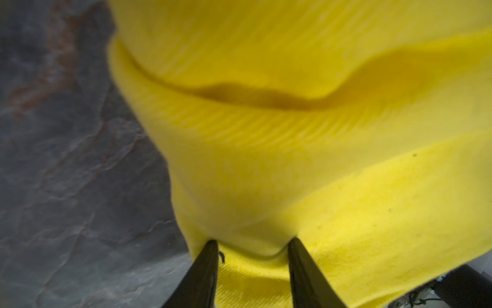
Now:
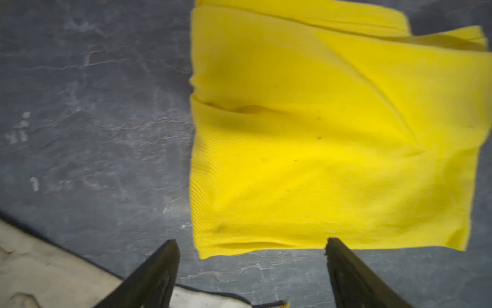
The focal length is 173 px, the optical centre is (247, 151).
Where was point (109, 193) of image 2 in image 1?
out of view
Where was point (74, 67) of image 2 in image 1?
out of view
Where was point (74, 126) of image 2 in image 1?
out of view
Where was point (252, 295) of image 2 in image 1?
out of view
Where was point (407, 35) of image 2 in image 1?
out of view
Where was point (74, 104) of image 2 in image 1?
out of view
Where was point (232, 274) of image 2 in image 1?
out of view
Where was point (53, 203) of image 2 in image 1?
out of view
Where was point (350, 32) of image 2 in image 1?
out of view
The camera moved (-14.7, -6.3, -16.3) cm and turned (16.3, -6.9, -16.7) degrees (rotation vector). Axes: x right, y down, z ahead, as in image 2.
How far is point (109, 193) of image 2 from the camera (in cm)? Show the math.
In image 1: out of view, so can't triangulate
Depth ≈ 19.7 cm
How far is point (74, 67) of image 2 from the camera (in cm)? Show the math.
In image 1: out of view, so can't triangulate
Depth ≈ 17.2 cm
